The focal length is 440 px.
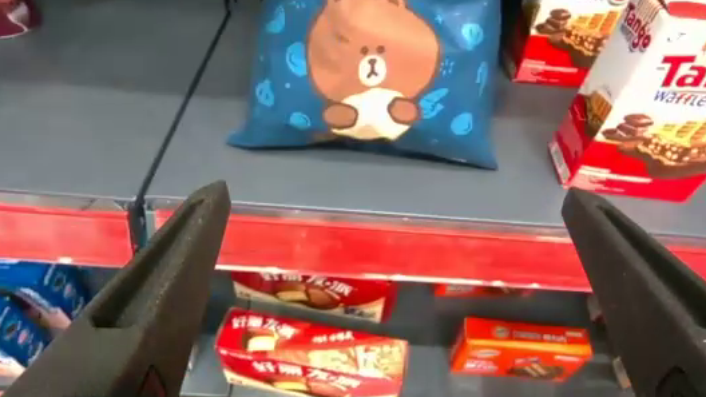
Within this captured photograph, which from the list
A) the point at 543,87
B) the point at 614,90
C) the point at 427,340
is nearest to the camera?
the point at 614,90

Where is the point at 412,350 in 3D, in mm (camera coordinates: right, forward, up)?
(93, 660, -238)

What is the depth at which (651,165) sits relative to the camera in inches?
12.02

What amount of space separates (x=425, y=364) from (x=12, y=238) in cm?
53.9

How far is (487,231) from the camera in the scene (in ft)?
0.997

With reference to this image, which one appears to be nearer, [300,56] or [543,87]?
[300,56]

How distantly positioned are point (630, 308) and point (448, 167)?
25.7 cm

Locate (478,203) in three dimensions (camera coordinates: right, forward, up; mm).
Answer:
(93, 316, -5)

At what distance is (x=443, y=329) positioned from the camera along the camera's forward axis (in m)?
0.682

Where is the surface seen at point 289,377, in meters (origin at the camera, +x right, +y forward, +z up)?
(-0.084, 0.572, -0.241)

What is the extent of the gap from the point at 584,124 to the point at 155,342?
1.044 feet

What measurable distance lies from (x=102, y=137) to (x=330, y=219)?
194 millimetres

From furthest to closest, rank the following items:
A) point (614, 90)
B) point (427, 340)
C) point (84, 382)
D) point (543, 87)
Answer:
1. point (427, 340)
2. point (543, 87)
3. point (614, 90)
4. point (84, 382)

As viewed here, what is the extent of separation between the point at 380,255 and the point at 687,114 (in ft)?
0.737

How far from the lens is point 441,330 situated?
26.86 inches

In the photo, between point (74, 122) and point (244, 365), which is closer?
point (74, 122)

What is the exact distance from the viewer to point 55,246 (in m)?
0.317

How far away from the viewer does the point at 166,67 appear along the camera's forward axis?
40.7 cm

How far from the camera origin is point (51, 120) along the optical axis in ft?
1.143

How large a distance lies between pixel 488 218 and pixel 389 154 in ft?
0.303

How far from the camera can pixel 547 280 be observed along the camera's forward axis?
0.315 meters

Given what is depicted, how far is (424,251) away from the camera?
30.8cm

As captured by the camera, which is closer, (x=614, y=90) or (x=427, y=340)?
(x=614, y=90)
